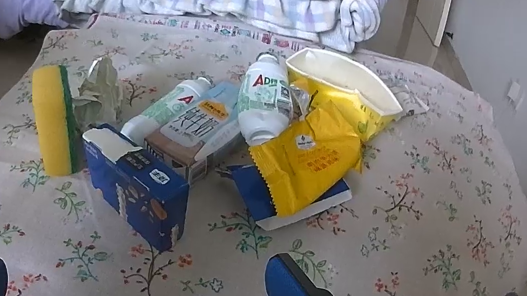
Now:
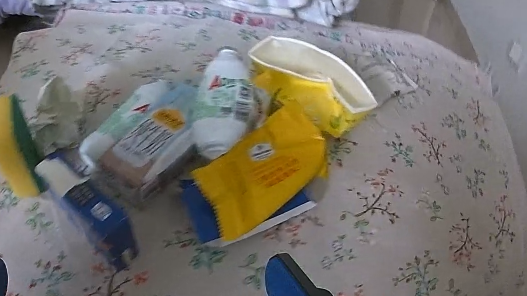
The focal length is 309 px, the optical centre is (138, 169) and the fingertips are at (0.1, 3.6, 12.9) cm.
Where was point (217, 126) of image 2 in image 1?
[263, 116]
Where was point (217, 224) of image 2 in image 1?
[271, 201]
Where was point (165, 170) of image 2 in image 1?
[214, 153]
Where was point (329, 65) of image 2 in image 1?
[360, 75]
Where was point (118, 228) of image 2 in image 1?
[177, 195]
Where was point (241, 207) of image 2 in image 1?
[294, 186]
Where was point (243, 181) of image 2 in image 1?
[292, 164]
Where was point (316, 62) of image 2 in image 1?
[346, 73]
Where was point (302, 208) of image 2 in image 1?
[342, 197]
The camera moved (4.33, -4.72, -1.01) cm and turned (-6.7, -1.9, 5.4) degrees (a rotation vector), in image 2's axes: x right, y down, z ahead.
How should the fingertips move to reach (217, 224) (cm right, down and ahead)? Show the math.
In image 1: (271, 201)
Lens distortion: small
With the camera's turn undone = (271, 201) rotated by (6.7, 1.9, -5.4) degrees = (284, 152)
Parallax in y = 152 - 224 = -72 px
Pixels from centre = 152 - 169 = -17 px
Depth = (focal length × move down - pixels from centre × move ahead) / parallax = (309 × (-4.72) - (-17) × (-1.01)) / (-72) = (-1458.48 - 17.17) / (-72) = -1475.65 / (-72) = 20.5 cm
Right of the camera ≈ 5.4 cm
Down from the camera ≈ 3.8 cm
Offset = (right, down, depth) - fingertips = (5.4, 3.8, 20.5) - (0.1, 3.6, 12.9) = (5.3, 0.2, 7.6) cm
Between the fingers? no
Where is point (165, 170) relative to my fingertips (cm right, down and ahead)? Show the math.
In image 1: (214, 153)
Lens distortion: small
With the camera's turn undone = (214, 153) rotated by (6.7, 1.9, -5.4) degrees = (223, 108)
Parallax in y = 108 - 170 = -62 px
Pixels from centre = 108 - 169 = -61 px
Depth = (focal length × move down - pixels from centre × move ahead) / parallax = (309 × (-4.72) - (-61) × (-1.01)) / (-62) = (-1458.48 - 61.61) / (-62) = -1520.09 / (-62) = 24.5 cm
Right of the camera = (x - centre x) × depth / focal length = (165 - 138) × 24.5 / 309 = 2.1 cm
Down from the camera = (y - centre y) × depth / focal length = (170 - 169) × 24.5 / 309 = 0.1 cm
Offset = (right, down, depth) - fingertips = (2.1, 0.1, 24.5) - (0.1, 3.6, 12.9) = (2.0, -3.5, 11.6) cm
Between the fingers? no
